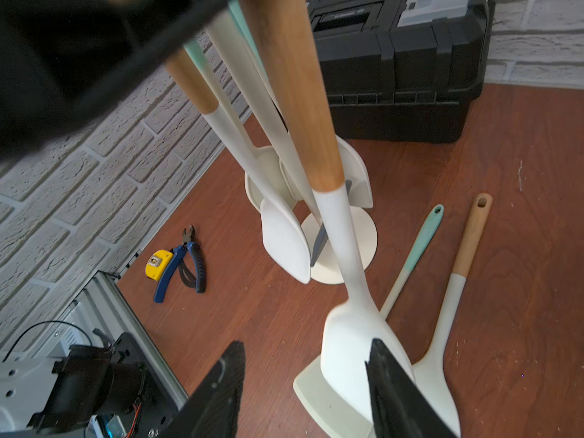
To touch the spatula at pixel <322, 113>, the robot must shift its gripper 0 cm to the right, 8 cm up and 4 cm forward.
